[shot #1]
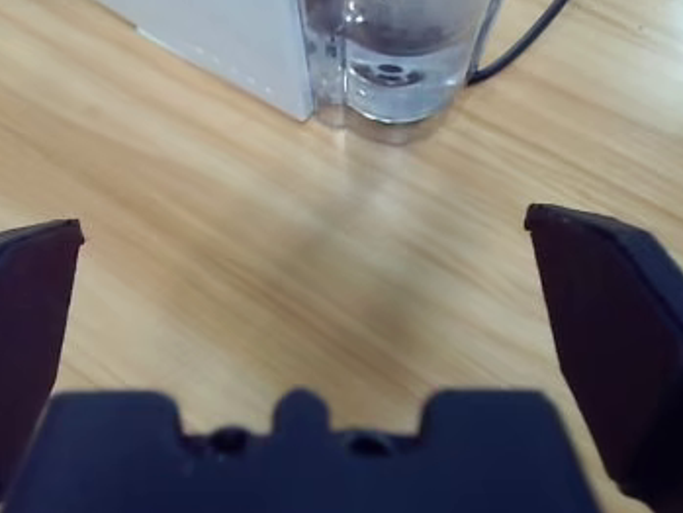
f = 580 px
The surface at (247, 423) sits 286mm from the camera.
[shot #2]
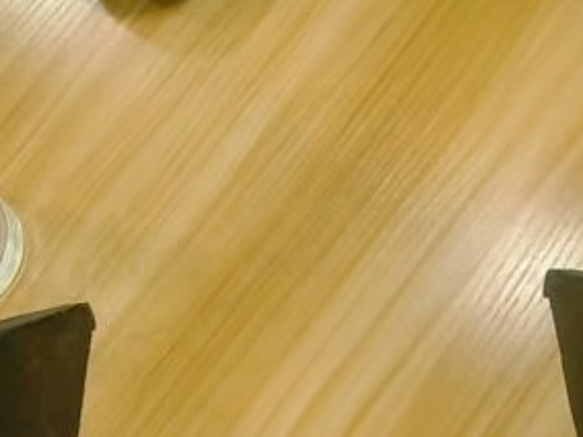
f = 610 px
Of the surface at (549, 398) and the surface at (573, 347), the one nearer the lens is the surface at (573, 347).
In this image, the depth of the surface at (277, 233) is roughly 288mm.
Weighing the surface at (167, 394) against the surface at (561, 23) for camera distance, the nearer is the surface at (167, 394).
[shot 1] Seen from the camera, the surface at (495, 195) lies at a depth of 316mm.
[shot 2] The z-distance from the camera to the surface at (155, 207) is 300mm.
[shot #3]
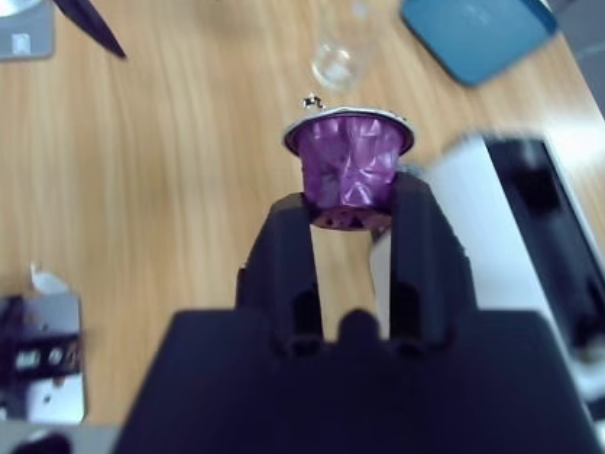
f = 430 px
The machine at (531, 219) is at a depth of 255mm.
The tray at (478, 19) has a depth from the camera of 606mm.
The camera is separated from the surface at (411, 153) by 515mm.
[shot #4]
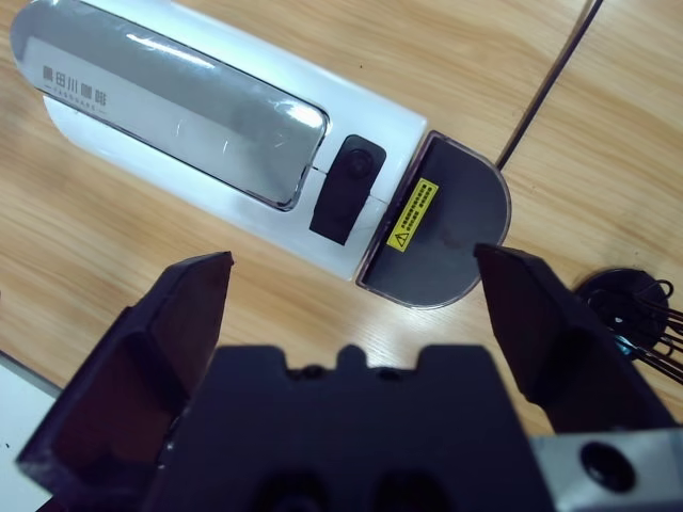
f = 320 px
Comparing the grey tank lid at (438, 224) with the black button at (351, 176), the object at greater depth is the grey tank lid.
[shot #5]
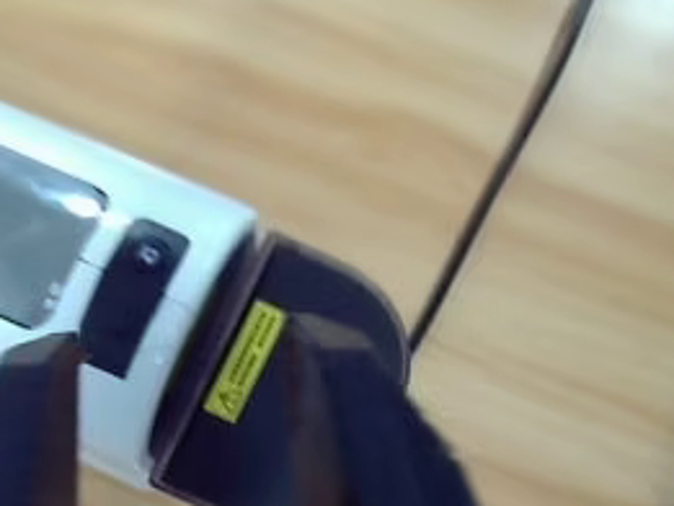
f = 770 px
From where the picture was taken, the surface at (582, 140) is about 508mm away.
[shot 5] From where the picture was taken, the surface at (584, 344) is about 468mm away.
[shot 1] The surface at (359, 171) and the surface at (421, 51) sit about 89mm from each other.
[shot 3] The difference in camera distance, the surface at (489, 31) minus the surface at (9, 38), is 121mm.
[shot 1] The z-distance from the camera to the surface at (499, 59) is 332mm.
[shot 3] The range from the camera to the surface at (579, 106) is 586mm.
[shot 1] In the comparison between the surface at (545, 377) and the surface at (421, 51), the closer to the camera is the surface at (421, 51).
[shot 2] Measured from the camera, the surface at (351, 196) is 290mm away.
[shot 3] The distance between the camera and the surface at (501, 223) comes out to 259mm.
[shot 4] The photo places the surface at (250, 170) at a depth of 152mm.
